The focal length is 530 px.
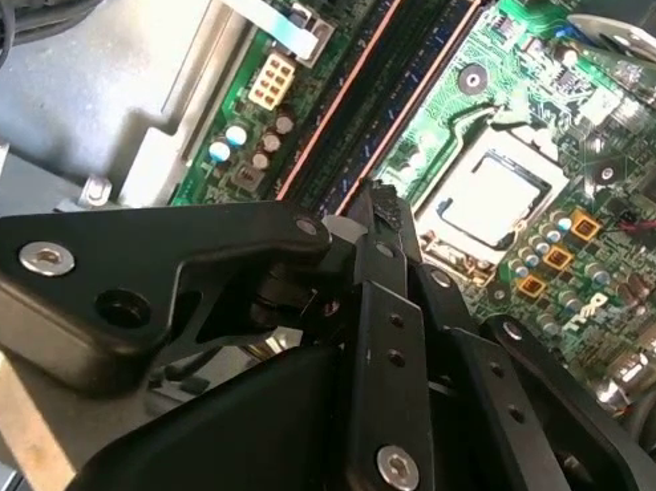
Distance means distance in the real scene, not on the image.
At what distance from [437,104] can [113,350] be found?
6.85 inches

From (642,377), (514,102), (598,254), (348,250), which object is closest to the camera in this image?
(348,250)

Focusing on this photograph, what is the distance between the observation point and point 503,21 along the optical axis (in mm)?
193

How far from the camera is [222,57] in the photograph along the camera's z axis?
0.701 ft

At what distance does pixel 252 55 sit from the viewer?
20.1 centimetres

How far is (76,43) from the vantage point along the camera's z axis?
21.7cm

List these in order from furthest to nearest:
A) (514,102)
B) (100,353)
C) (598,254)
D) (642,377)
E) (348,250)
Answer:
(642,377) > (598,254) > (514,102) > (348,250) > (100,353)

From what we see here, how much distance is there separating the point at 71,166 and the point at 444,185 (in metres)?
0.17

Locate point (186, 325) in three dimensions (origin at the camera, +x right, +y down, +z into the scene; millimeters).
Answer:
(-25, 14, 94)

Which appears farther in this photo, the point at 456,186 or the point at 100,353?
the point at 456,186

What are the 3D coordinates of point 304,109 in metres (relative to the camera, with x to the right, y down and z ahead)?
(-0.009, -0.053, 0.205)

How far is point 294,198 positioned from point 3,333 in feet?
0.52

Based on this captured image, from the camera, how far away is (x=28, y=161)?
0.24m

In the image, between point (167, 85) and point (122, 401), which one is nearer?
point (122, 401)

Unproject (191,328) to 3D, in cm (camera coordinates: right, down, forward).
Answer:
(-2.4, 1.5, 9.5)

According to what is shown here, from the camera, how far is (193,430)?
64 mm

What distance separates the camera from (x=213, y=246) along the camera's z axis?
91 millimetres

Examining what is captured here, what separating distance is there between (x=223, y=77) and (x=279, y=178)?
0.156 feet

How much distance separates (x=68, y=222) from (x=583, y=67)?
0.642ft

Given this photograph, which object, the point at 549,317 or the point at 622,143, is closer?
the point at 622,143

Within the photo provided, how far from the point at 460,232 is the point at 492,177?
0.03m

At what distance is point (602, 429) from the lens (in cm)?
9.2

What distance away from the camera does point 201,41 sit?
0.21 metres
